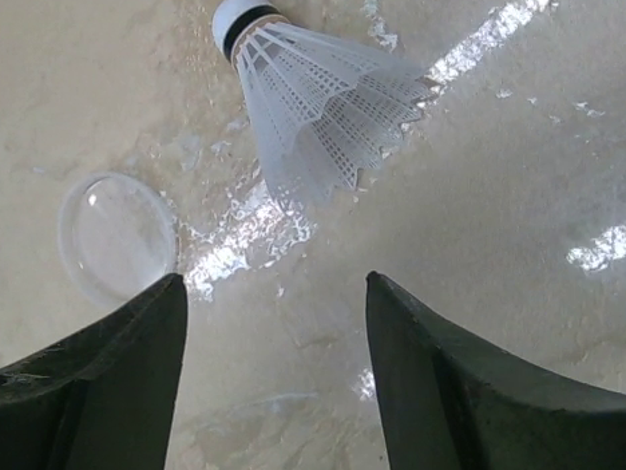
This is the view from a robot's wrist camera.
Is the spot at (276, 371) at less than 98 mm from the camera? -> no
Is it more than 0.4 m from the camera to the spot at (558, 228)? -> no
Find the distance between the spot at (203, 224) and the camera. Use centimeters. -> approx. 23 cm
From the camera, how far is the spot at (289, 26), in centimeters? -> approx. 18 cm
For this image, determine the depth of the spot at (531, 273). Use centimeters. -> approx. 19 cm
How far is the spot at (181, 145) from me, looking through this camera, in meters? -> approx. 0.23 m
